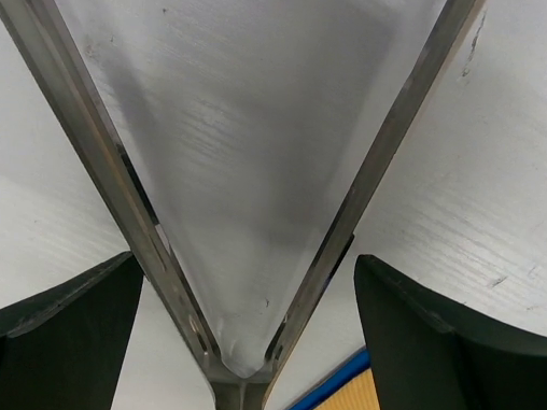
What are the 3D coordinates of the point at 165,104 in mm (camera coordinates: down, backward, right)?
(-31, -129, -33)

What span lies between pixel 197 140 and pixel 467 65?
3.24 inches

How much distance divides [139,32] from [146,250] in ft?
0.254

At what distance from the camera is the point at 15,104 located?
0.430ft

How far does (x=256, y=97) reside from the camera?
127mm

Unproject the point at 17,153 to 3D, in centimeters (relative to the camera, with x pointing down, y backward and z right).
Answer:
(-1.8, -14.0, -8.7)

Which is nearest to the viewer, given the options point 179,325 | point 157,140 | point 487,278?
point 157,140

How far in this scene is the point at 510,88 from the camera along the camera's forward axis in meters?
0.122

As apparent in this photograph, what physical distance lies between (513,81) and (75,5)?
0.408 ft

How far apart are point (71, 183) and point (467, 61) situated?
13.2 centimetres

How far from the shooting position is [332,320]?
0.174 m

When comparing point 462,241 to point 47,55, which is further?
point 462,241

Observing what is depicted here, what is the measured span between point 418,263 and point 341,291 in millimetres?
31

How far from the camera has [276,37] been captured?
117mm

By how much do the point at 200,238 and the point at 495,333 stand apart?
0.340ft

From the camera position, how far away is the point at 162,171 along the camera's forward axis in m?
0.141

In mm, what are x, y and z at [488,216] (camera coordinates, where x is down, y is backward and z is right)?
(4, -145, 73)

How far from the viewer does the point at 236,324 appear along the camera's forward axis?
178 mm

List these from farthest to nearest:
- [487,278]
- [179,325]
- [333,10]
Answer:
1. [179,325]
2. [487,278]
3. [333,10]

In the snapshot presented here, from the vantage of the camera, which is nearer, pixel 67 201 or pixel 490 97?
pixel 490 97

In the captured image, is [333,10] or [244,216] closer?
[333,10]

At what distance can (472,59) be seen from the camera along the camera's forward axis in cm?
11.8

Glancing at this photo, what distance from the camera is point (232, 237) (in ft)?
0.506
